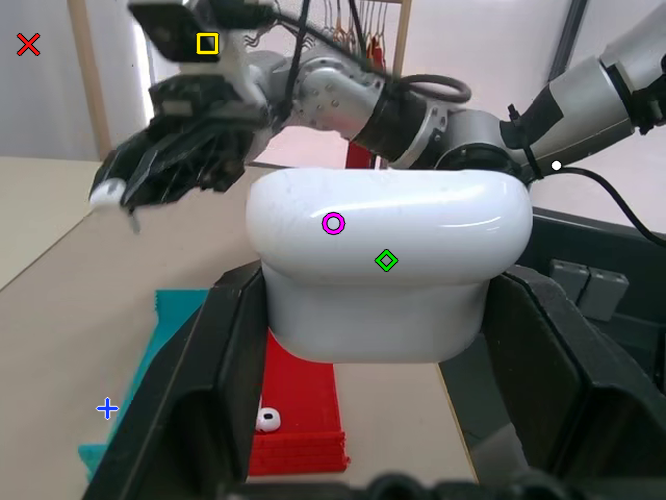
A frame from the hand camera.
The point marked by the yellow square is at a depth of 235 mm.
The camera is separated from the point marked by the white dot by 325 mm.
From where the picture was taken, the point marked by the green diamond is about 77 mm away.
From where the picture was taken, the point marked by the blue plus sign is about 262 mm away.
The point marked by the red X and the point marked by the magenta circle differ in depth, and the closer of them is the point marked by the magenta circle.
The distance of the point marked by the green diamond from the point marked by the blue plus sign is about 262 mm.
